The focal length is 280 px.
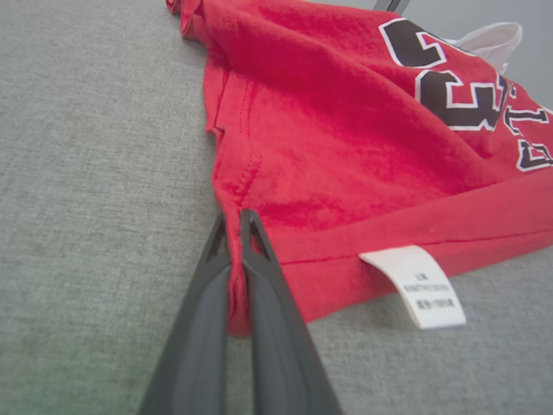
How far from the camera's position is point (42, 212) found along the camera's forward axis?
0.298 ft

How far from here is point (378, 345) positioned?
0.10 meters

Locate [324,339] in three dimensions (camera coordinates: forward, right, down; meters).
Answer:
(0.100, 0.016, 0.045)

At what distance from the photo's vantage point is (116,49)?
0.16m

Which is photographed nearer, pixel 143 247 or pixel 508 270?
pixel 143 247

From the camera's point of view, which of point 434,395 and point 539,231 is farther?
point 539,231

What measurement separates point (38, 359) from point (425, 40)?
0.26m

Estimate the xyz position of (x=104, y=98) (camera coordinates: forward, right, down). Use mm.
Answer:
(131, -86, -55)

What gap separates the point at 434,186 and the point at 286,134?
0.09 m

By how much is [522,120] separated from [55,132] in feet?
1.04

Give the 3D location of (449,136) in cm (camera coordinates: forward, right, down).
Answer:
(16.2, 9.4, -3.9)

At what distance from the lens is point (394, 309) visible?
115 mm

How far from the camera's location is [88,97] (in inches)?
5.06

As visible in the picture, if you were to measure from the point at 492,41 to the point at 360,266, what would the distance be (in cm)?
18.7

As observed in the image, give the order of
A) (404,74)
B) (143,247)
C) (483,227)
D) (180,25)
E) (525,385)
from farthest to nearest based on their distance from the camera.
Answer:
(180,25), (404,74), (483,227), (525,385), (143,247)

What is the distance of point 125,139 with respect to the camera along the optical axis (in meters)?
0.12

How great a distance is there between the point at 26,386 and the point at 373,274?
11.8 centimetres

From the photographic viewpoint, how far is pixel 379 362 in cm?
10.2

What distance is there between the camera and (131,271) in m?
0.09

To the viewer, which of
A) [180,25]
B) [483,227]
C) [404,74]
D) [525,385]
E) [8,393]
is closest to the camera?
[8,393]

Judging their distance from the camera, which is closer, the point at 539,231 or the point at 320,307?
the point at 320,307

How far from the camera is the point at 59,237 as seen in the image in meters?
0.09
